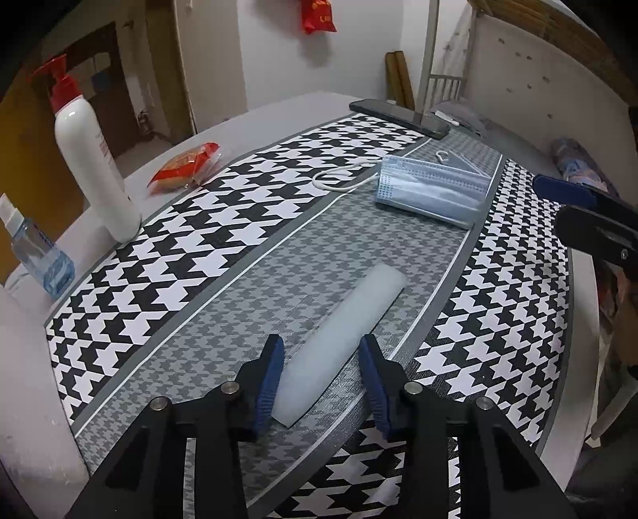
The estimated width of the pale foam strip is two centimetres.
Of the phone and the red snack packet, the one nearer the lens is the red snack packet.
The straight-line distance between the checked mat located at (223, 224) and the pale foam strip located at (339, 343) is thirteen centimetres.
